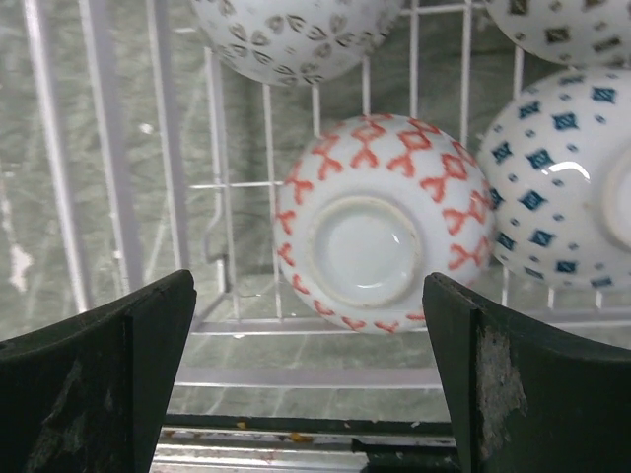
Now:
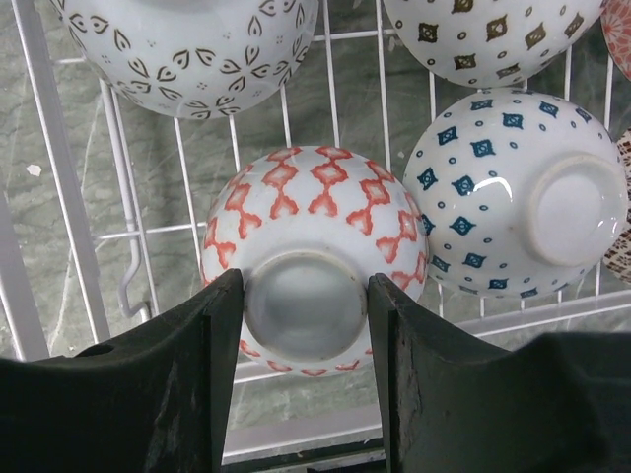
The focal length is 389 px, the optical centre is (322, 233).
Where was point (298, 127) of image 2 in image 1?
[378, 102]
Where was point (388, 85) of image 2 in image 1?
[474, 64]
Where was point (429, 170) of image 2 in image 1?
[504, 144]
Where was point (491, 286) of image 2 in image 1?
[558, 268]
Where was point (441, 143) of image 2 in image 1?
[521, 117]
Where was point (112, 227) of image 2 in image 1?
[203, 182]
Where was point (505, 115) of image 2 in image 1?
[596, 89]
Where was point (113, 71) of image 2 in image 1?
[217, 36]
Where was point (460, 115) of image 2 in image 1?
[546, 90]
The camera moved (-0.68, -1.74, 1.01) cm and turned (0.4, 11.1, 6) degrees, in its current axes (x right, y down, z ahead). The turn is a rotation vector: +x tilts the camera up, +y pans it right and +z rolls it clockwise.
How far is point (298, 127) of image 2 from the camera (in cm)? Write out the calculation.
Match in image 1: (378, 102)
Lens distortion: small
Without the rotation = (378, 102) rotated by (-0.4, -11.1, -6) degrees = (289, 105)
Parallax in y = 105 − 127 = -22 px
Pixels from centre = 105 − 233 = -128 px
Depth = (focal length × move down − pixels from centre × move ahead) / parallax = (389 × (-1.74) − (-128) × 1.01) / (-22) = (-676.86 − (-129.28)) / (-22) = -547.58 / (-22) = 24.9 cm
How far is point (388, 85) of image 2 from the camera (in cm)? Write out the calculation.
Match in image 1: (474, 64)
Lens distortion: small
Without the rotation = (474, 64) rotated by (-0.4, -11.1, -6) degrees = (375, 65)
Parallax in y = 65 − 85 = -20 px
Pixels from centre = 65 − 233 = -168 px
Depth = (focal length × move down − pixels from centre × move ahead) / parallax = (389 × (-1.74) − (-168) × 1.01) / (-20) = (-676.86 − (-169.68)) / (-20) = -507.18 / (-20) = 25.4 cm
